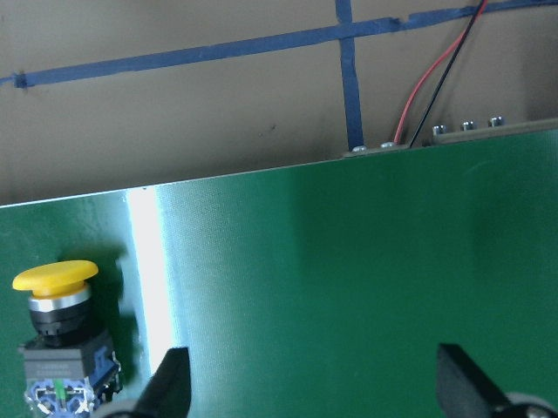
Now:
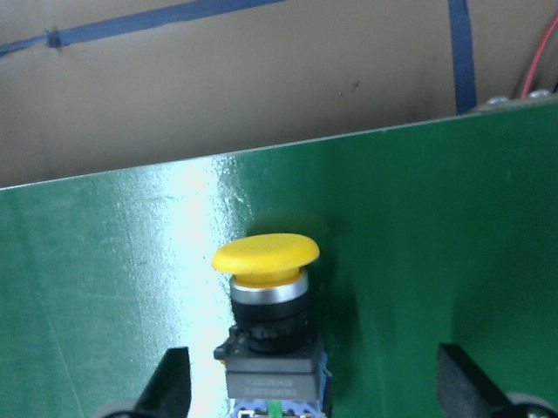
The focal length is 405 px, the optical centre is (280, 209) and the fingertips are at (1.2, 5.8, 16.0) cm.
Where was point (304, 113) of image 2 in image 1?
[232, 149]
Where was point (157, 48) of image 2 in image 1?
[110, 92]
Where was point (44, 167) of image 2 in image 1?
[9, 190]
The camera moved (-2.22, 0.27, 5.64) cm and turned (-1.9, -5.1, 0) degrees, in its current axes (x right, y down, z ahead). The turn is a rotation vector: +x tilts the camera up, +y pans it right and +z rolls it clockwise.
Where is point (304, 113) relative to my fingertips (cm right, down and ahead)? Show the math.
Match in image 1: (232, 149)
Lens distortion: small
With the camera's turn undone = (232, 149) rotated by (1.9, 5.1, 0) degrees = (268, 136)
Disparity in x = 268 − 304 = -36 px
Pixels from centre = 268 − 280 = -12 px
Depth = (focal length × move right − pixels from centre × move ahead) ÷ disparity = (405 × (-2.22) − (-12) × 5.64) ÷ (-36) = (-899.1 − (-67.68)) ÷ (-36) = -831.42 ÷ (-36) = 23.1 cm
Right of the camera = (x − centre x) × depth ÷ focal length = (304 − 280) × 23.1 ÷ 405 = 1.4 cm
Down from the camera = (y − centre y) × depth ÷ focal length = (113 − 209) × 23.1 ÷ 405 = -5.5 cm
From the fingertips = (right, down, depth) − fingertips = (1.4, -5.5, 23.1) − (1.2, 5.8, 16.0) = (0.2, -11.3, 7.1) cm
Between the fingers? no
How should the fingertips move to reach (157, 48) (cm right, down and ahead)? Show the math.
Match in image 1: (110, 92)
Lens distortion: small
With the camera's turn undone = (110, 92) rotated by (1.9, 5.1, 0) degrees = (150, 81)
Disparity in y = 81 − 48 = 33 px
Pixels from centre = 81 − 209 = -128 px
Depth = (focal length × move down − pixels from centre × move ahead) ÷ disparity = (405 × 0.27 − (-128) × 5.64) ÷ 33 = (109.35 − (-721.92)) ÷ 33 = 831.27 ÷ 33 = 25.2 cm
Right of the camera = (x − centre x) × depth ÷ focal length = (157 − 280) × 25.2 ÷ 405 = -7.7 cm
Down from the camera = (y − centre y) × depth ÷ focal length = (48 − 209) × 25.2 ÷ 405 = -10.0 cm
From the fingertips = (right, down, depth) − fingertips = (-7.7, -10.0, 25.2) − (1.2, 5.8, 16.0) = (-8.9, -15.8, 9.2) cm
Between the fingers? no
